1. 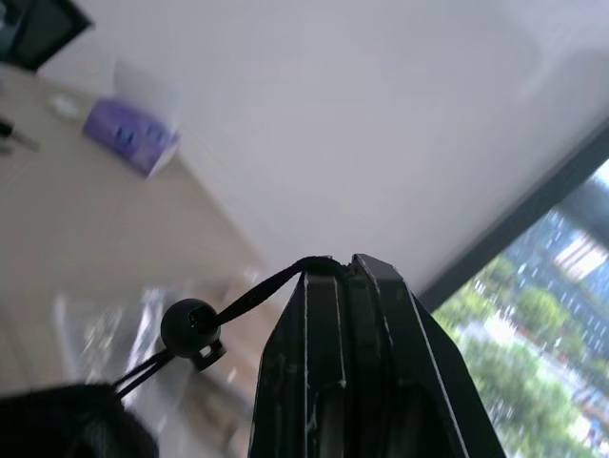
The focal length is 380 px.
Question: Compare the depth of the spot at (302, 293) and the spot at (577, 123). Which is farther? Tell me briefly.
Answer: The spot at (577, 123) sits farther back.

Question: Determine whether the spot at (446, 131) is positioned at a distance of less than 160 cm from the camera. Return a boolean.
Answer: true

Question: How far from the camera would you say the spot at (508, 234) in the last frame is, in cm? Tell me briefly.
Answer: 86.4 cm from the camera.

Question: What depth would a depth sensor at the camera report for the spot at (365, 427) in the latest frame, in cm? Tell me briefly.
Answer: I'd estimate 6.0 cm.

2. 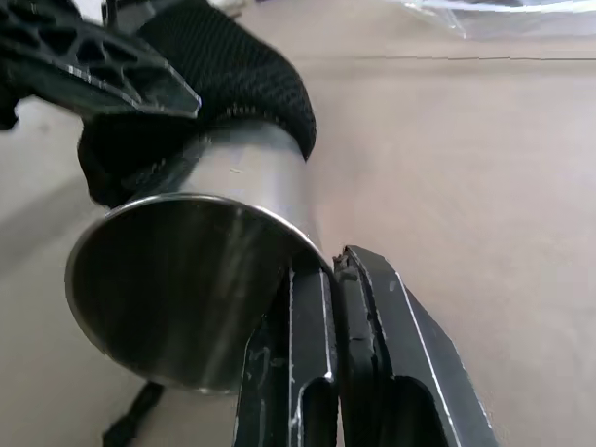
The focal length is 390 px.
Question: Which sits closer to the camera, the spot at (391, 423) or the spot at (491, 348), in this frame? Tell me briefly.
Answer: The spot at (391, 423), by the look of it.

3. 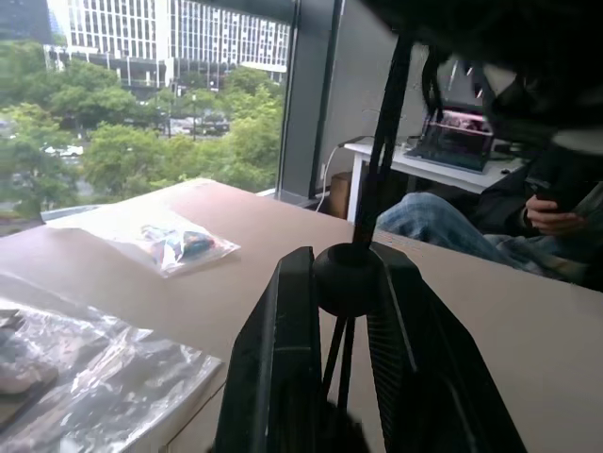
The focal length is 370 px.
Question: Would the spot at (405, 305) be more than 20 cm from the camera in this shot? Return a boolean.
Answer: false

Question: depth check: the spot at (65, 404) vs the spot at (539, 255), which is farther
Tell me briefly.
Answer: I think the spot at (539, 255).

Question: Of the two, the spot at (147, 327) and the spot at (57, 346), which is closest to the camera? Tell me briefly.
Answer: The spot at (57, 346) is closer to the camera.

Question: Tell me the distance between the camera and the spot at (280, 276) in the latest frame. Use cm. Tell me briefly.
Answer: About 8.5 cm from the camera.

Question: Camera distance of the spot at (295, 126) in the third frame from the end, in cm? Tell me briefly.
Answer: It's 79.2 cm away.

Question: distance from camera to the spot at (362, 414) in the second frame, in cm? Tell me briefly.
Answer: About 6.1 cm from the camera.

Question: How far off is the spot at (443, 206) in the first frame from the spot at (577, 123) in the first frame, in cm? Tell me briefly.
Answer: approx 33.0 cm

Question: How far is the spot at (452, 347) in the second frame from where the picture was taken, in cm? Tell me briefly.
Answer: About 6.4 cm from the camera.

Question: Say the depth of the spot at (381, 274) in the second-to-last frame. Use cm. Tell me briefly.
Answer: The depth is 7.6 cm.

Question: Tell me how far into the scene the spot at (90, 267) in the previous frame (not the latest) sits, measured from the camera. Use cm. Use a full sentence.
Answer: The spot at (90, 267) in the previous frame (not the latest) sits about 8.2 cm away.

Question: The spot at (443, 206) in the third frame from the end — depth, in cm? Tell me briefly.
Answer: Approximately 83.2 cm.

